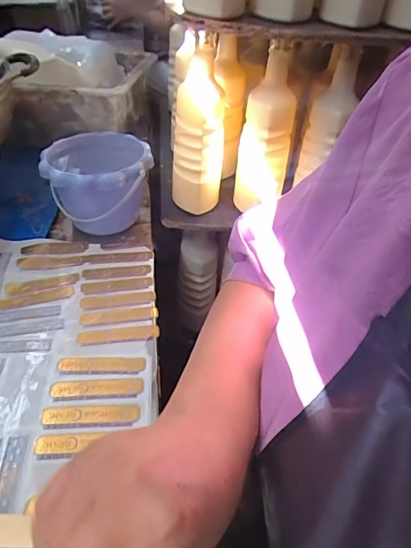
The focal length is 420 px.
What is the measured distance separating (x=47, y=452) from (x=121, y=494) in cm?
23.5

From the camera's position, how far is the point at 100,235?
68.6 centimetres

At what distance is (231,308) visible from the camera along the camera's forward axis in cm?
37.3

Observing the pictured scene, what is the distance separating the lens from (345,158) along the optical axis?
0.26m

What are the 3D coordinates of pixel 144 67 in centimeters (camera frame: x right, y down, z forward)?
(-15.2, -51.4, 105.5)

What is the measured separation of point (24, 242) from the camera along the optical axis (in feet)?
2.08

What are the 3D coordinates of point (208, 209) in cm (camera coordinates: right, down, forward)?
(0.4, -10.6, 68.9)

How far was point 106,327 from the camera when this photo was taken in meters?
0.52

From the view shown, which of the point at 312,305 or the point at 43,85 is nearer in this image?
the point at 312,305

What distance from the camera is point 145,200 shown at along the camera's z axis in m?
0.76

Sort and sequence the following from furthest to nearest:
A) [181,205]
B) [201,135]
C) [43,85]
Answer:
[43,85], [181,205], [201,135]

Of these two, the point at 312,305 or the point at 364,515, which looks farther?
the point at 312,305

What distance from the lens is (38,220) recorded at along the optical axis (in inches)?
27.85

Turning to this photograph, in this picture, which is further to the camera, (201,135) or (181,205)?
(181,205)

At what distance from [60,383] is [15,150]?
0.62 metres

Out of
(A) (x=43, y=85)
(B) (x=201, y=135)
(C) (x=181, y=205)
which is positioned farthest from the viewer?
(A) (x=43, y=85)

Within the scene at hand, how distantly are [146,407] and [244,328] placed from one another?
0.503ft

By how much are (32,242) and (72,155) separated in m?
0.17

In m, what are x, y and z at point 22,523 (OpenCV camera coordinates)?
(-0.116, 0.157, 0.267)

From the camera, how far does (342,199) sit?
26.7 centimetres

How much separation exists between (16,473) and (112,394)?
0.11m

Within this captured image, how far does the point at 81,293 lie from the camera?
0.56 m

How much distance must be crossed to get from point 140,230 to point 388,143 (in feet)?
1.62
